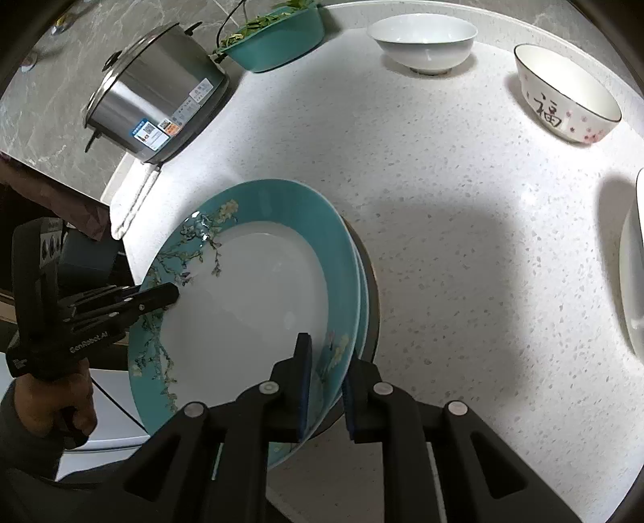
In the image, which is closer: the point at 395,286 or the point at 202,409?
the point at 202,409

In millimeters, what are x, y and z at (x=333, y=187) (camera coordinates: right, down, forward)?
(7, -70, 178)

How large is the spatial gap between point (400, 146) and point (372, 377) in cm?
16.5

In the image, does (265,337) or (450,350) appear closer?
(450,350)

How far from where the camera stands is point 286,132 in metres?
0.223

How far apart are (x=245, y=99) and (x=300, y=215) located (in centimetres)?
30.2

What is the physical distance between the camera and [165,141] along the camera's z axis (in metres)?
0.287

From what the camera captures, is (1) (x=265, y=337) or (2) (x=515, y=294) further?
(1) (x=265, y=337)

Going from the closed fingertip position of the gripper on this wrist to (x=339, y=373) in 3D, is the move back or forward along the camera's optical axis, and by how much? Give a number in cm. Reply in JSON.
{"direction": "back", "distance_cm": 3.1}

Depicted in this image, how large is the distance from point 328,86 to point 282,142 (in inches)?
3.98

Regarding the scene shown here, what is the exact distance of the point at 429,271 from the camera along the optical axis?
134 mm

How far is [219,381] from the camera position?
0.527 feet

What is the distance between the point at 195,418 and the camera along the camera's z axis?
61 millimetres

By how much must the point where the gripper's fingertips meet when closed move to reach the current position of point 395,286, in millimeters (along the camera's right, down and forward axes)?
(41, -32, 12)

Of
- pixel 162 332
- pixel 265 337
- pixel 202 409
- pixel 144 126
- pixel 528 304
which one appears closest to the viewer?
pixel 202 409

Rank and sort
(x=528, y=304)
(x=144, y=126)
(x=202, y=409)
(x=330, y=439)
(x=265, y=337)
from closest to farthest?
(x=202, y=409)
(x=528, y=304)
(x=330, y=439)
(x=265, y=337)
(x=144, y=126)

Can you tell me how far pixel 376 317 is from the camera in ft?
0.455

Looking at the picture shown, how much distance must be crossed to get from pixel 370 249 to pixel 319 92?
21.5cm

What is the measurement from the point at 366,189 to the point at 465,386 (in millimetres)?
144

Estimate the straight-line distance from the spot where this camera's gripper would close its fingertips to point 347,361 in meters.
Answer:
0.034

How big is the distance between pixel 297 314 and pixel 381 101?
20.9 cm

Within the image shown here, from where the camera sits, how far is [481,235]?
125 mm

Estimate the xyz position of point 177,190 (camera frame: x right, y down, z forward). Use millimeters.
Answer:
(-209, -125, 289)

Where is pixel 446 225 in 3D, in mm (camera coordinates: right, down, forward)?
(77, -33, 136)

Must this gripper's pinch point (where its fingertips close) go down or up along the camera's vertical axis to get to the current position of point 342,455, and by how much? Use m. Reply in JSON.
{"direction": "down", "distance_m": 0.073}

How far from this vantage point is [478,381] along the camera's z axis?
0.349 ft

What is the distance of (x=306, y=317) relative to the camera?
5.94 inches
